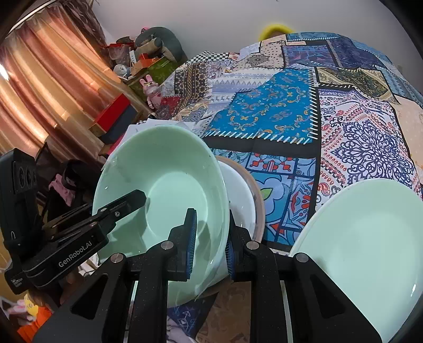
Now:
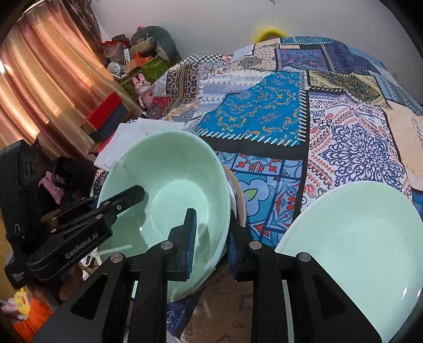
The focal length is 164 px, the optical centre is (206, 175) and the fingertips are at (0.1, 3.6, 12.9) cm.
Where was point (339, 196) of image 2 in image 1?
[352, 194]
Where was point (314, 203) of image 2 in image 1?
[328, 202]
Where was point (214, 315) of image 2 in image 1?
[229, 314]
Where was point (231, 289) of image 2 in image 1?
[245, 288]
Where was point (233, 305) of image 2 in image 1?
[248, 304]
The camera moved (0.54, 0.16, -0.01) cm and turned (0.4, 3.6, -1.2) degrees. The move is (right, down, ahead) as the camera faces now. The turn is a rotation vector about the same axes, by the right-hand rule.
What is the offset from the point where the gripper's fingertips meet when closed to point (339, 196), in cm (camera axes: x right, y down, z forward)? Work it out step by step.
In image 1: (352, 194)
Lens distortion: too large to triangulate
Estimated depth ≈ 10.9 cm
Right of the camera ≈ 11.8 cm
Down from the camera ≈ 1.9 cm
From the fingertips = (right, down, depth) - fingertips = (11.8, 1.9, 10.9) - (0.1, 3.6, 12.9) = (11.7, -1.7, -2.0) cm
Between the fingers? no
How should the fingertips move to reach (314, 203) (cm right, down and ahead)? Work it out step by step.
In image 1: (328, 202)
Lens distortion: too large to triangulate
Estimated depth ≈ 11.8 cm
Right of the camera ≈ 9.3 cm
Down from the camera ≈ 2.5 cm
From the fingertips = (right, down, depth) - fingertips = (9.3, 2.5, 11.8) - (0.1, 3.6, 12.9) = (9.2, -1.1, -1.1) cm
Between the fingers? no
